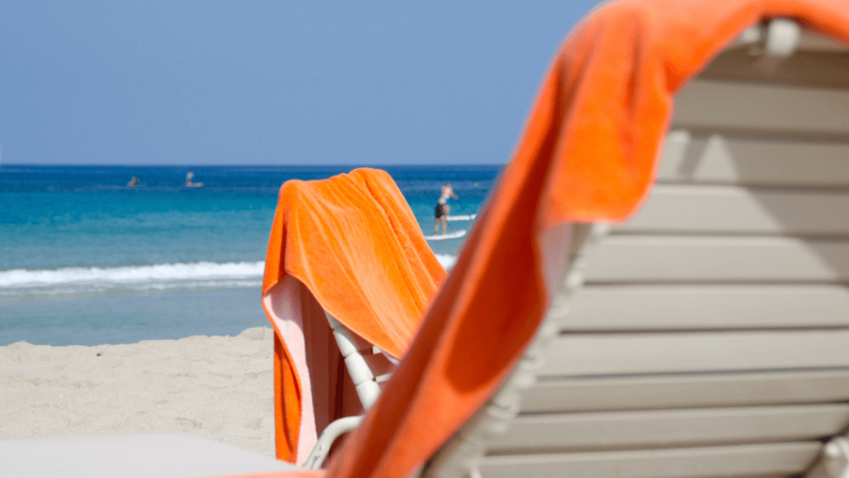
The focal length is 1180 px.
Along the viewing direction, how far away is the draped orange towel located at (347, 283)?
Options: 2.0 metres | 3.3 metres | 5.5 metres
3.3 metres
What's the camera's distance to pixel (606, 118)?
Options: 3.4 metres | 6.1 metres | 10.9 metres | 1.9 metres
1.9 metres
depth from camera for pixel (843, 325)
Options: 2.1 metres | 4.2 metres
2.1 metres
